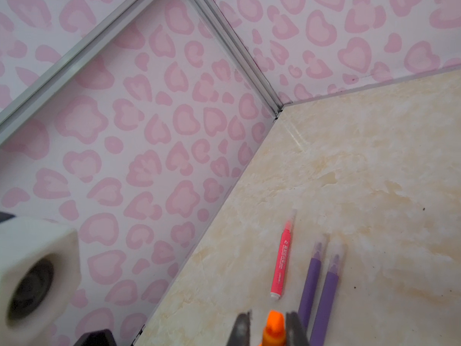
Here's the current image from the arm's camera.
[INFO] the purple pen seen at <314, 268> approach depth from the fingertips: 200 mm
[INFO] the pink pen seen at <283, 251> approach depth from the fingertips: 252 mm
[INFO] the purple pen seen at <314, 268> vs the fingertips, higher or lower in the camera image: higher
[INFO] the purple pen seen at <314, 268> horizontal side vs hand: right
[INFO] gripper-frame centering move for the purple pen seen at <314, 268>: right: 70 mm, then down: 167 mm
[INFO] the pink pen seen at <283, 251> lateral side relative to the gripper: right
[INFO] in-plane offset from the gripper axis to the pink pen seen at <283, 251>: right: 33 mm, then down: 182 mm
